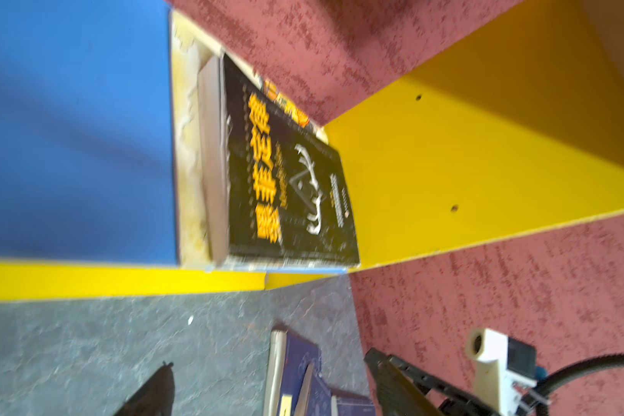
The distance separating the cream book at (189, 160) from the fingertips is 14.2 cm.
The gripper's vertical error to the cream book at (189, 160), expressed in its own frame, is 4.7 cm up.
